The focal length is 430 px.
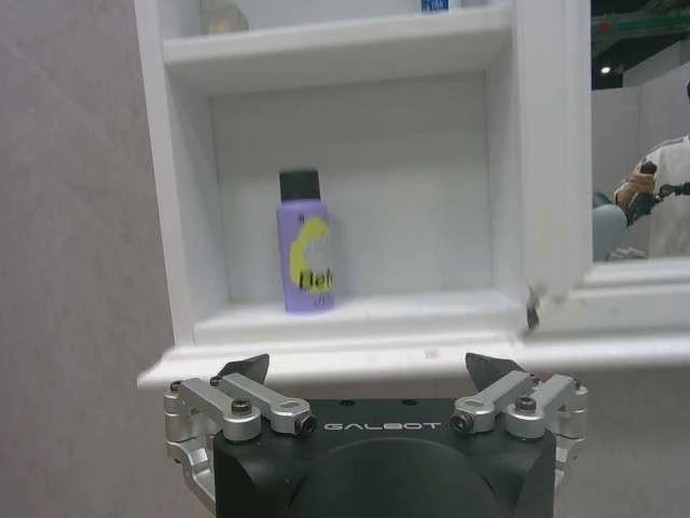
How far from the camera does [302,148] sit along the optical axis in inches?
16.34

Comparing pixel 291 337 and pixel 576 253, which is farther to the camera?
pixel 291 337

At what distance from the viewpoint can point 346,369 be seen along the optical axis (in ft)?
1.02

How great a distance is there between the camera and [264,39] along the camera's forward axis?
0.32 meters

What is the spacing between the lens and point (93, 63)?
423mm

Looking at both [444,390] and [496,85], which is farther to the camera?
[444,390]

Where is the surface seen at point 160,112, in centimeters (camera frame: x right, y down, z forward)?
(-14.5, -11.7, 32.4)

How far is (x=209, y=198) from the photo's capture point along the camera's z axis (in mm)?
395

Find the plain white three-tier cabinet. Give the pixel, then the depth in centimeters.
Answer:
(345, 325), 33.3 centimeters

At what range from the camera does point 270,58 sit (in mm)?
331

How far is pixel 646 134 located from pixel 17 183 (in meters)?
0.60

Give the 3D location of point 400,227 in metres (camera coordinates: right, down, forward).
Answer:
(0.052, -0.036, 0.418)

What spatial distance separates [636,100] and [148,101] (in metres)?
0.39

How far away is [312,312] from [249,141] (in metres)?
0.18

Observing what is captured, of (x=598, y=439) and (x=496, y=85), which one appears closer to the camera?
(x=496, y=85)

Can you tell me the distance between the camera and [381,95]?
404 millimetres

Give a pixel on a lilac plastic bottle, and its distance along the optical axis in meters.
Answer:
[304, 242], 0.353 meters

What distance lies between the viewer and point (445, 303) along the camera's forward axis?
35.6 centimetres

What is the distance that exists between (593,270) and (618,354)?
6.2 cm
